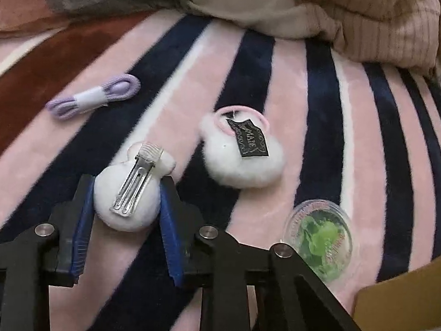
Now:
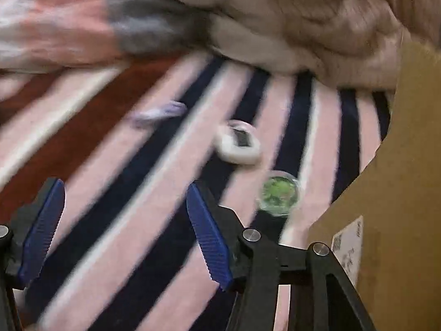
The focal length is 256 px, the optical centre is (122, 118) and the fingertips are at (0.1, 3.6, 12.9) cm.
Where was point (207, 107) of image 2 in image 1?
[177, 84]
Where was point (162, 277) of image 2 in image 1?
out of view
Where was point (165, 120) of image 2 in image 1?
[104, 106]
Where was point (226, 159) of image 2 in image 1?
[227, 181]
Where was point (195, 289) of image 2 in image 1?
out of view
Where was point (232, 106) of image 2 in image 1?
[222, 82]
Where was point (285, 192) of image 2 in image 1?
[336, 243]
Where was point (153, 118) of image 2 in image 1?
[85, 103]
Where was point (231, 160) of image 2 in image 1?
[236, 183]
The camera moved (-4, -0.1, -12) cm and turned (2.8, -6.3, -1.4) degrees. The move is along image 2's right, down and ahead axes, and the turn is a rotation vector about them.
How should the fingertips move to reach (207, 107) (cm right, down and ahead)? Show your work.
Match in image 1: (177, 84)
Lens distortion: small
Corrected for the turn = (177, 84) rotated by (-2.8, 6.3, 1.4) degrees = (208, 98)
Shift in y = 98 - 107 = -9 px, too small to triangulate
Depth by eye ≈ 29.2 cm
Right of the camera ≈ 10.1 cm
Down from the camera ≈ -1.3 cm
From the fingertips = (right, down, depth) - fingertips = (10.1, -1.3, 29.2) - (0.1, 3.6, 12.9) = (10.0, -4.9, 16.3) cm
Would closing now pinch that exact spot? no
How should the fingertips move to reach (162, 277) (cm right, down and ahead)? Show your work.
Match in image 1: out of view, so can't triangulate
Depth by eye ≈ 17.4 cm
Right of the camera ≈ 3.2 cm
Down from the camera ≈ 12.7 cm
From the fingertips = (right, down, depth) - fingertips = (3.2, 12.7, 17.4) - (0.1, 3.6, 12.9) = (3.1, 9.1, 4.5) cm
Would closing now pinch that exact spot? no
